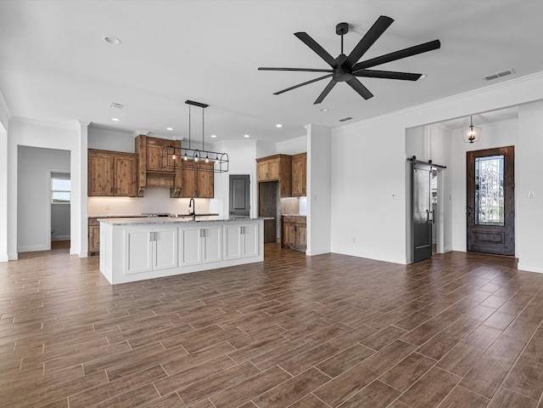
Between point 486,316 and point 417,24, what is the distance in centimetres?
317

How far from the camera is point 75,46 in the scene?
345cm

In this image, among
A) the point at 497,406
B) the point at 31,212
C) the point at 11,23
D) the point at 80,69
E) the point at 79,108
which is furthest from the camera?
the point at 31,212

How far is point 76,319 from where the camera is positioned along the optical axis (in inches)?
123

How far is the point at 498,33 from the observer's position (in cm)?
319

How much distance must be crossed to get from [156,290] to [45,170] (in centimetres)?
627

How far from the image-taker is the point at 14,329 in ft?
9.45

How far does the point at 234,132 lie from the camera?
25.4ft

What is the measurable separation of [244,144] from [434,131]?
501 cm

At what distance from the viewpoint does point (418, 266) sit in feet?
18.8

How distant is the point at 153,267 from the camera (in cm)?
475

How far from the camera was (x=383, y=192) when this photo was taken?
630cm

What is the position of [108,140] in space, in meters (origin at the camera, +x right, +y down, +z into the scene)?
(-4.20, -1.63, 7.62)

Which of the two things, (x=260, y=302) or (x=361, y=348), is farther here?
(x=260, y=302)

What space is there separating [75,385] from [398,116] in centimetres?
629

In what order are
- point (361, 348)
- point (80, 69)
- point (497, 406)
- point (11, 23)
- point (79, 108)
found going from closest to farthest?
point (497, 406) < point (361, 348) < point (11, 23) < point (80, 69) < point (79, 108)

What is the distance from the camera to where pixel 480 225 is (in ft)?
23.2

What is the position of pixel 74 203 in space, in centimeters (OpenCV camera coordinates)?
(-464, -1, 696)

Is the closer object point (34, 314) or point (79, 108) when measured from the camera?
point (34, 314)

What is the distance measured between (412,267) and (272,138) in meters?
5.05

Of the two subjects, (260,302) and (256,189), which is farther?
(256,189)

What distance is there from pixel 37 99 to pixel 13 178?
2.23 meters

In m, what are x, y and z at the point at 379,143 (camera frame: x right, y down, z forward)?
(2.32, -1.30, 6.36)
